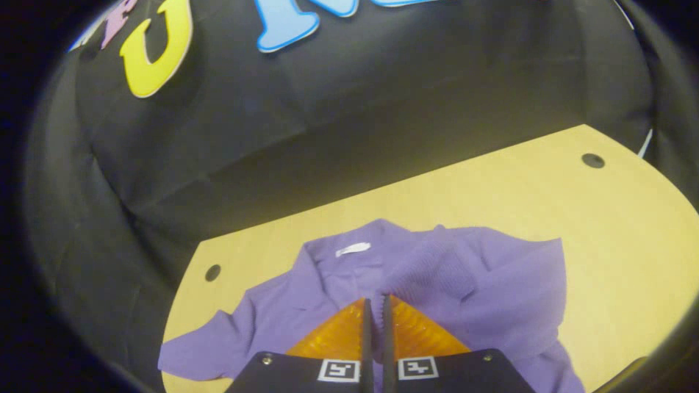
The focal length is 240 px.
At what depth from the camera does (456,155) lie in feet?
1.472

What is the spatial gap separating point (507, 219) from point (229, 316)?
494mm

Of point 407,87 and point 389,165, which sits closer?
point 407,87

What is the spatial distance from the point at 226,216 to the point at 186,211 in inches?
5.71

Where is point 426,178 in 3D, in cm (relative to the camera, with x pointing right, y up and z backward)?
(15.5, 4.0, -45.5)

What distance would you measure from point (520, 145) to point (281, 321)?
60.9cm

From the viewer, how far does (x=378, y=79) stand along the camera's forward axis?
0.350 metres

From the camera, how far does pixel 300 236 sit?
1.496ft

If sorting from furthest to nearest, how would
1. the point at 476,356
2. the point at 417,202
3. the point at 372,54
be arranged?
1. the point at 417,202
2. the point at 372,54
3. the point at 476,356

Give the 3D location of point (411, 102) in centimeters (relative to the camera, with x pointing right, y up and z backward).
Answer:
(10.7, 19.0, -37.8)

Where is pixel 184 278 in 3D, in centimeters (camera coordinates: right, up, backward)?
(-44.1, -24.0, -47.6)

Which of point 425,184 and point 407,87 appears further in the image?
point 425,184

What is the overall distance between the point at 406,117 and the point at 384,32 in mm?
180

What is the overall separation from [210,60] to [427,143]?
0.472 metres

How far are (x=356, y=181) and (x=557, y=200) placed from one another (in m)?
0.390

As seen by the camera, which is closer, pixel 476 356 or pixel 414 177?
pixel 476 356

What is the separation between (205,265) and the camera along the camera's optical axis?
0.490 meters

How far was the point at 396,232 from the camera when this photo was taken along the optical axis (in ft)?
1.091

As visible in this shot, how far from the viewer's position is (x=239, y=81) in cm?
35.3

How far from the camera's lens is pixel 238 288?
0.391 meters

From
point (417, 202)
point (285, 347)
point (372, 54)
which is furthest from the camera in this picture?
point (417, 202)

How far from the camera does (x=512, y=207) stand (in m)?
0.308

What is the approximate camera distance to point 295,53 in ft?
1.045
